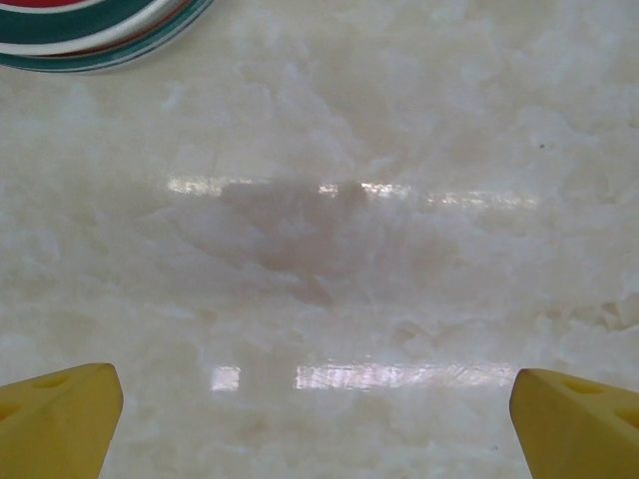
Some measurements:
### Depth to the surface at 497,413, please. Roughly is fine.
It's roughly 0.26 meters from the lens.

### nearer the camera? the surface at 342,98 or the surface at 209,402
the surface at 342,98

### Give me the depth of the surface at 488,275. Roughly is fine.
It's 0.24 meters away.

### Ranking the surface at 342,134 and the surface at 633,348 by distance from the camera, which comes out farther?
The farther one is the surface at 633,348.

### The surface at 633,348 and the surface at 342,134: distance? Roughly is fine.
0.24 meters or so.

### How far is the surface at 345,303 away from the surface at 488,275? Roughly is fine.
My estimate is 0.09 meters.

